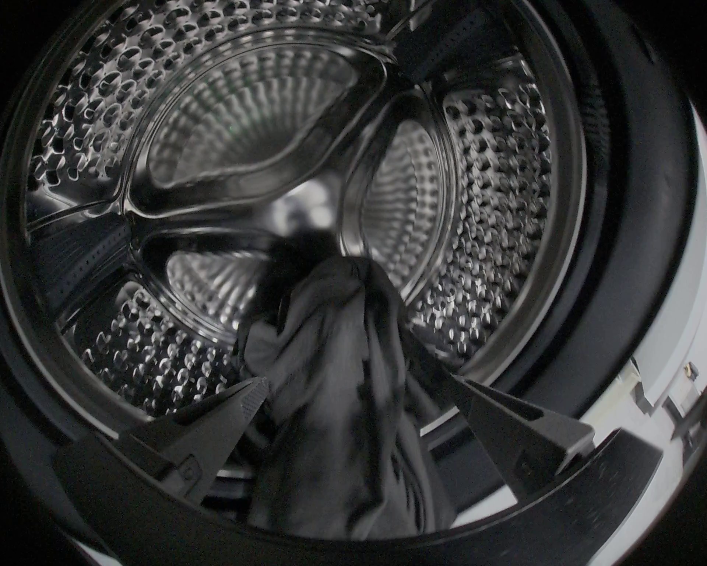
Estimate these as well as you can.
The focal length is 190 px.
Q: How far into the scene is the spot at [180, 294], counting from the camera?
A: Maybe 21.3 cm.
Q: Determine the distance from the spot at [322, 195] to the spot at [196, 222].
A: The distance is about 15.3 cm.
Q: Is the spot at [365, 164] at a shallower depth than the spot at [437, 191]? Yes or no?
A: Yes.
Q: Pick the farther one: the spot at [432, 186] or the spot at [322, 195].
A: It's the spot at [432, 186].
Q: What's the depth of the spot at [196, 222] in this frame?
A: Estimated at 17.9 cm.
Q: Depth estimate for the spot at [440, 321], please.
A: I'd say 28.3 cm.
